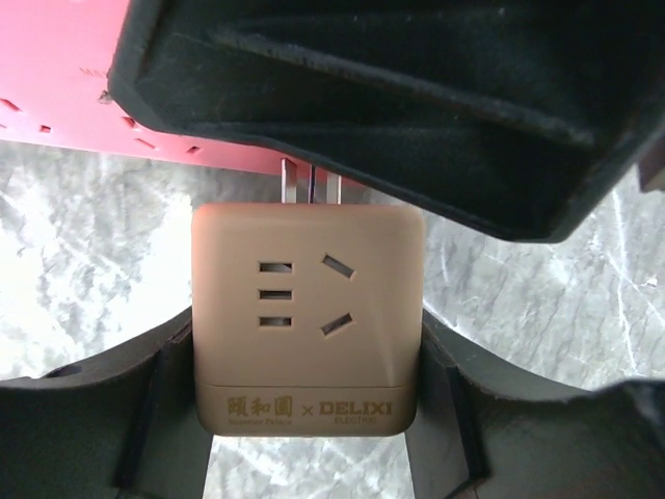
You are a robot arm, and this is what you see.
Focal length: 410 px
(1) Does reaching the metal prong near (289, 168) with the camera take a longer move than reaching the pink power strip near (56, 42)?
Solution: yes
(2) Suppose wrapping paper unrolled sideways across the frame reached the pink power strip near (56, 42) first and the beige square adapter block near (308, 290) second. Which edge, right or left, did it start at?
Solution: left
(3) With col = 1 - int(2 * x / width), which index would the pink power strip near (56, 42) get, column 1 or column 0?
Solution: column 1
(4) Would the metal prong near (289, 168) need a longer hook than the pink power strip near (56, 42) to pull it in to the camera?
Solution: yes
